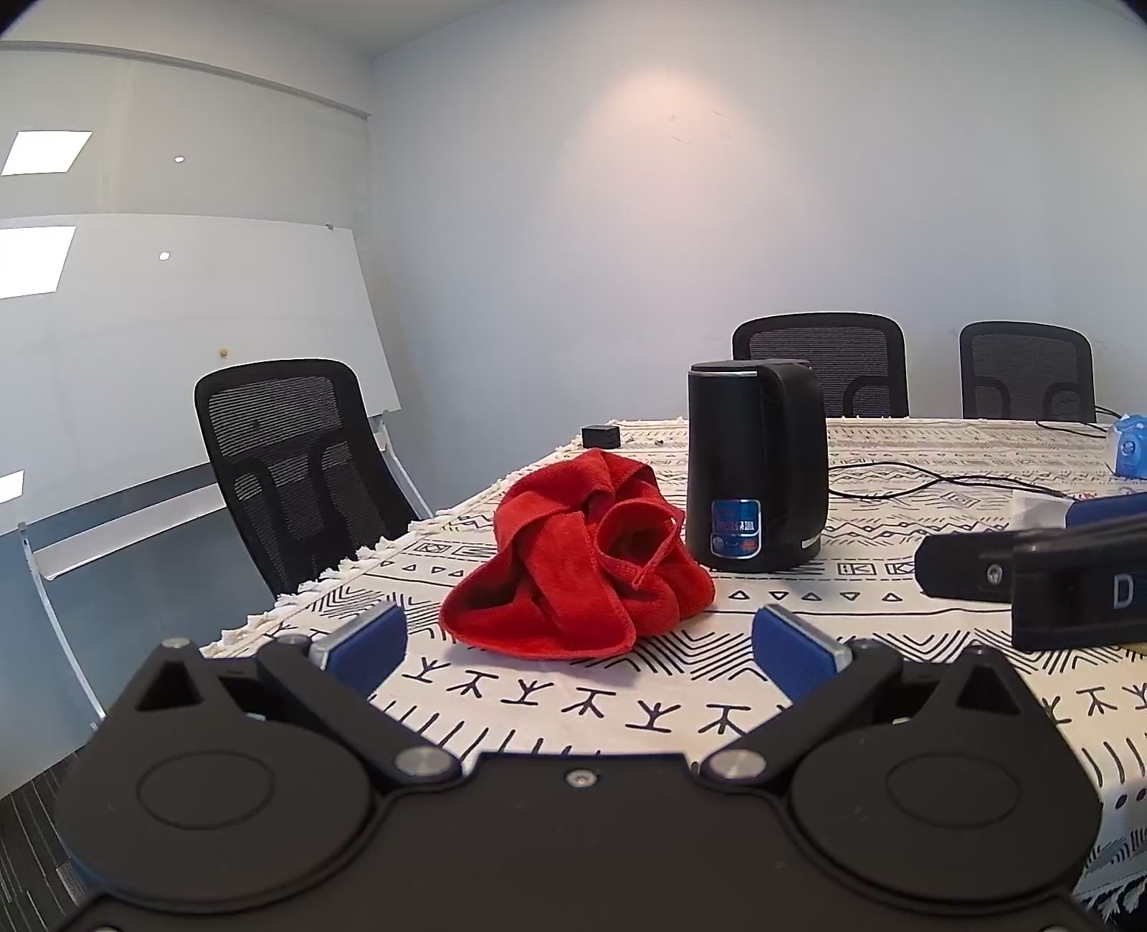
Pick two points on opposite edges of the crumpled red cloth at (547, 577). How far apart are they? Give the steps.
True size ≈ 17.7 cm
Endpoints: (443, 629), (681, 512)
Apparent size = √((681 − 443)² + (629 − 512)²) = 265 px
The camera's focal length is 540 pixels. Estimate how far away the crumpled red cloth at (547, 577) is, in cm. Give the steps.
Depth = focal length × true size ÷ apparent size = 540 × 17.7 ÷ 265 = 36.1 cm
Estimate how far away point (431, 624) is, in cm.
39.1
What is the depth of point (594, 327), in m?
2.06
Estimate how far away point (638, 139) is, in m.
1.80
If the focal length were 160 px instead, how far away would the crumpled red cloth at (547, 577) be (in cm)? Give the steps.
Depth = focal length × true size ÷ apparent size = 160 × 17.7 ÷ 265 = 10.7 cm
